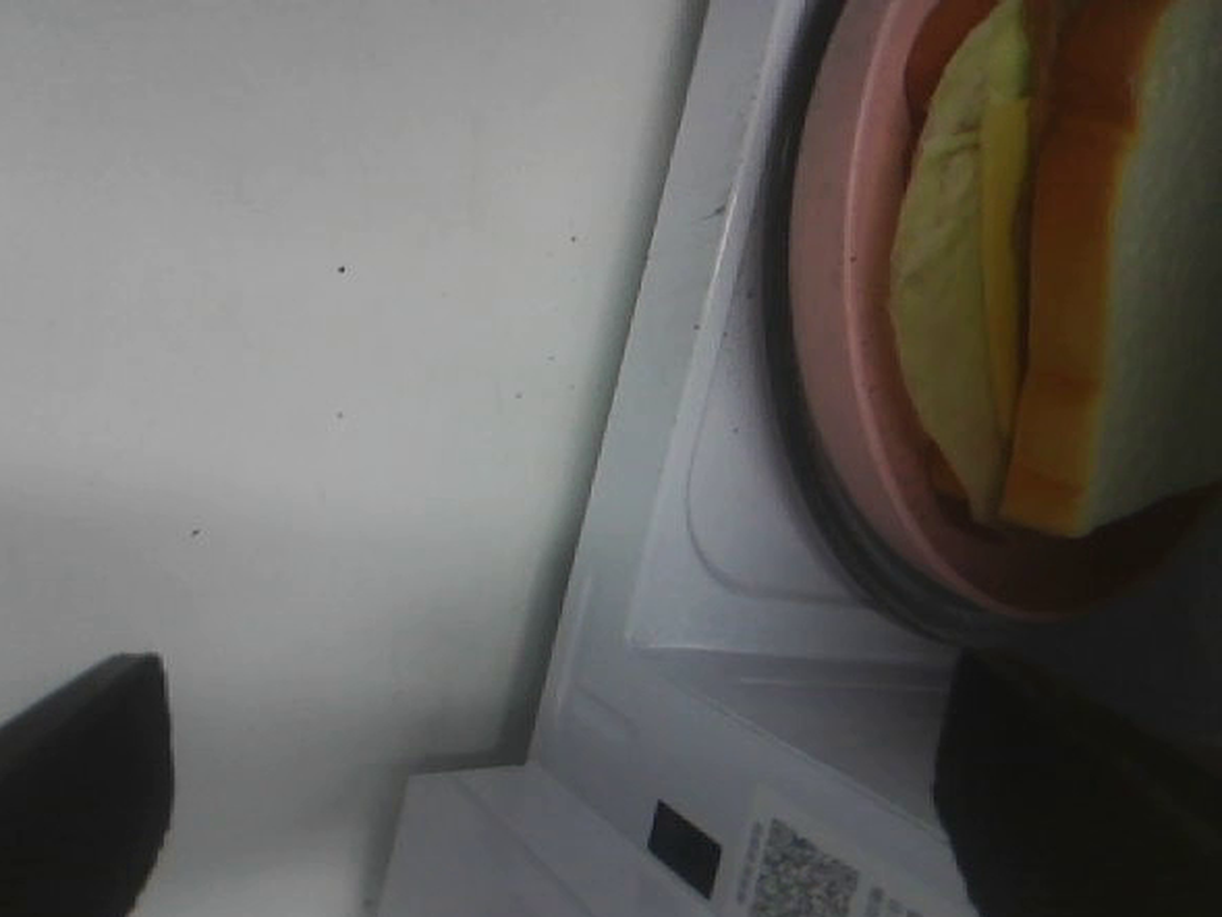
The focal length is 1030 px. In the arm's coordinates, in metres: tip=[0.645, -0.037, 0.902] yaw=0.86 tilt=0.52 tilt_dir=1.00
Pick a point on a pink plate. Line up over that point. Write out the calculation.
Pink plate: at (1017, 571)
Going straight down, the gripper lands at: (227, 428)
Gap right in the picture ≈ 0.188 m
Gap up in the picture ≈ -0.045 m
Picture right, in the arm's axes = (cos(yaw), sin(yaw)) = (cos(0.86), sin(0.86)) = (0.652, 0.758)
Picture up, in the arm's axes = (-sin(yaw), cos(yaw)) = (-0.758, 0.652)
Move = gap right × picture right + gap up × picture up = 0.188 × (0.652, 0.758) + (-0.045) × (-0.758, 0.652) = (0.157, 0.113) m
Goal = tip + move = (0.645, -0.037) + (0.157, 0.113) = (0.802, 0.076) m
Length of the move = √(0.157² + 0.113²) = 0.193 m
Lined up before the move (within 0.02 m)? 0.193 ≥ 0.02, so no
